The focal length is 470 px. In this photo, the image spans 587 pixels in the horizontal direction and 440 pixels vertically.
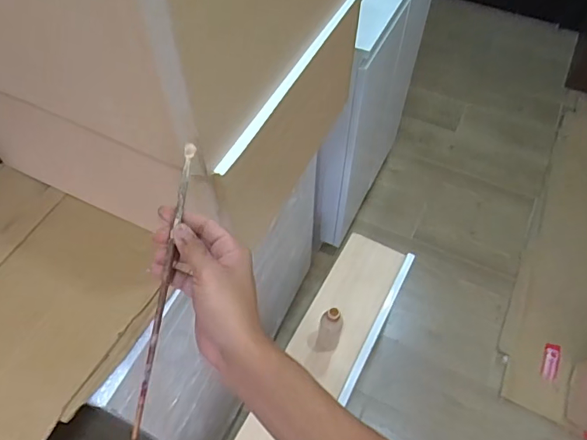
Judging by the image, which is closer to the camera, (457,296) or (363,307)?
(363,307)

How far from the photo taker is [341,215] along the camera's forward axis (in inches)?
59.40

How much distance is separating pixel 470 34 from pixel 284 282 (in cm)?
174.0

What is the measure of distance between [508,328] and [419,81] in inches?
46.22

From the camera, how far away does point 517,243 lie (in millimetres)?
1774

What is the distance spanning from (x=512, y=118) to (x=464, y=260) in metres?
0.864

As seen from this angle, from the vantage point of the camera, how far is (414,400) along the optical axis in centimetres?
143.0

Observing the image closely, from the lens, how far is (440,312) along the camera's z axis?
156.3 cm

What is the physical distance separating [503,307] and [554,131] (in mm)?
954

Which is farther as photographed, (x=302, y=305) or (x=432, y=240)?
(x=432, y=240)

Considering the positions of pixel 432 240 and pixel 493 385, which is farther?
pixel 432 240

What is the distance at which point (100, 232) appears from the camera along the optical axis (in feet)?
2.353

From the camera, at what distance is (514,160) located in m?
1.978

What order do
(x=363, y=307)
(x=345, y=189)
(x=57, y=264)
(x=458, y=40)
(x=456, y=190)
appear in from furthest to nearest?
(x=458, y=40)
(x=456, y=190)
(x=345, y=189)
(x=363, y=307)
(x=57, y=264)

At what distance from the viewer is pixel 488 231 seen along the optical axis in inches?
71.17

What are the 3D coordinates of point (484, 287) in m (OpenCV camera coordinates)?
(0.666, 0.236, 1.619)

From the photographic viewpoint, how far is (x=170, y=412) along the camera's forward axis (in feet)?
2.676

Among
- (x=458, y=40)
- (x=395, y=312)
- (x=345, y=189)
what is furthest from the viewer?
(x=458, y=40)

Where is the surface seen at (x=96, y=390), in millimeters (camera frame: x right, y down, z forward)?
(-251, 217, 597)

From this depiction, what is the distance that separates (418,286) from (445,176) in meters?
0.596

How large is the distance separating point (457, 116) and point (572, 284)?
86.7cm

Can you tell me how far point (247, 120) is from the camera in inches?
20.87

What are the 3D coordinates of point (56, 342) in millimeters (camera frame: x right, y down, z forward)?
(-311, 161, 615)
